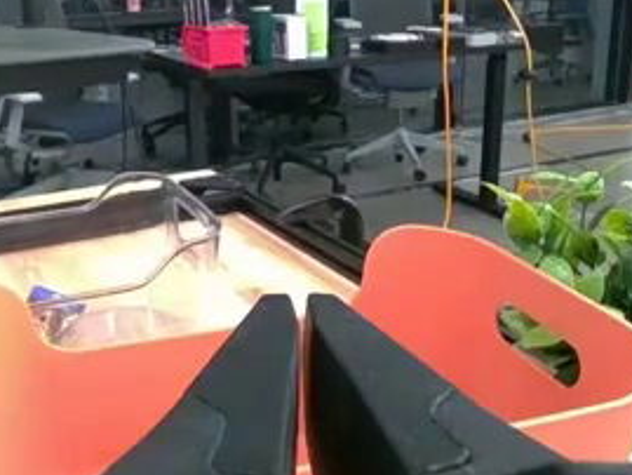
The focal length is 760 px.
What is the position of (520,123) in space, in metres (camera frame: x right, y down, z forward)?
(1.213, -0.693, 4.697)

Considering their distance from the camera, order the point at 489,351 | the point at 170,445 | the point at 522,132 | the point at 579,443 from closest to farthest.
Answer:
1. the point at 170,445
2. the point at 579,443
3. the point at 489,351
4. the point at 522,132

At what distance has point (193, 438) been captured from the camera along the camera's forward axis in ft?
0.21

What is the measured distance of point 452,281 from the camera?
40.5 centimetres

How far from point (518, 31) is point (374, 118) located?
1445 mm

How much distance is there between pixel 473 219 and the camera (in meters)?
3.49

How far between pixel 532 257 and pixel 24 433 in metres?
0.27

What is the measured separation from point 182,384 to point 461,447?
1.184ft

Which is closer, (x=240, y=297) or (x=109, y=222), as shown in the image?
(x=240, y=297)

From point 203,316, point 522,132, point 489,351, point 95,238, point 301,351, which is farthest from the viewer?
point 522,132

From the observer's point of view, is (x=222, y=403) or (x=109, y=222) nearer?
(x=222, y=403)

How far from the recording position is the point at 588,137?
14.951ft

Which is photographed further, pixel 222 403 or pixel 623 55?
pixel 623 55

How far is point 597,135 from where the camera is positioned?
4552 mm

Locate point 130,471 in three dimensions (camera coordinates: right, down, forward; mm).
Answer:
(-15, 18, 60)

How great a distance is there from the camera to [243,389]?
0.07m

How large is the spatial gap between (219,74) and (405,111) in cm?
219.6

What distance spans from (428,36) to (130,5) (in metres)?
1.59

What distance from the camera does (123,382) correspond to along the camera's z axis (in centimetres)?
39.9

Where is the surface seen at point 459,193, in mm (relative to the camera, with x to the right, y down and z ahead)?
(686, -218, 3802)

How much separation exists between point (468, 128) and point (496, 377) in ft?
12.76

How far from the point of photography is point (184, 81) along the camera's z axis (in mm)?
2840

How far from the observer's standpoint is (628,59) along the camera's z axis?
514.8 centimetres
